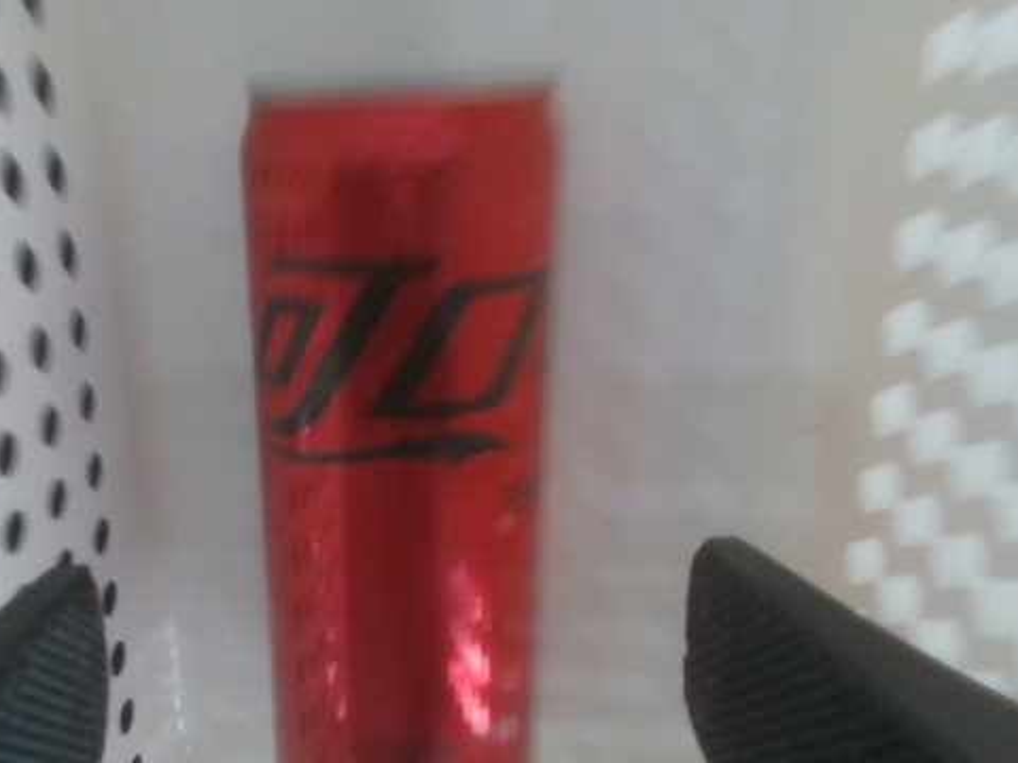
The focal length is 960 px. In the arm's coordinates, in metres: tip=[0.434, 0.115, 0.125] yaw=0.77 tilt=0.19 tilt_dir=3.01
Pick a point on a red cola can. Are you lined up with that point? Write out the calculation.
Red cola can: at (399, 172)
Going straight down, the gripper lands at: (437, 462)
Error right in the image: about -0.005 m
Error up in the image: about 0.055 m
Image right, in the arm's axes = (cos(yaw), sin(yaw)) = (cos(0.77), sin(0.77)) = (0.718, 0.696)
Image up, in the arm's axes = (-sin(yaw), cos(yaw)) = (-0.696, 0.718)
Move = error right * image right + error up * image up = -0.005 * (0.718, 0.696) + 0.055 * (-0.696, 0.718) = (-0.042, 0.036) m
Goal = tip + move = (0.434, 0.115) + (-0.042, 0.036) = (0.392, 0.151) m
Length of the move = sqrt((-0.042)^2 + 0.036^2) = 0.055 m
Lined up (within 0.02 m)? 0.055 >= 0.02, so no
